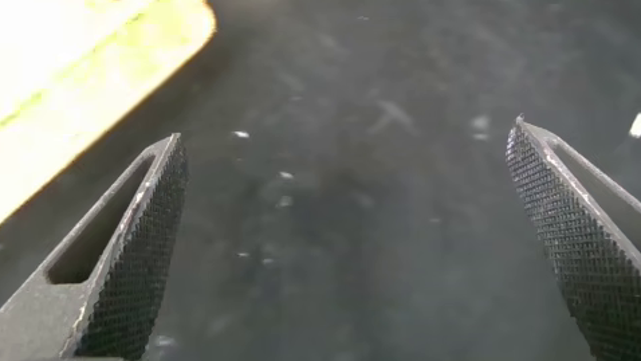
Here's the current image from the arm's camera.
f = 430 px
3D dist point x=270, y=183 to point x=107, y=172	9 centimeters
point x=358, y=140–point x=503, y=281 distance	11 centimeters
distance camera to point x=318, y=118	27 centimeters
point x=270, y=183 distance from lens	25 centimeters
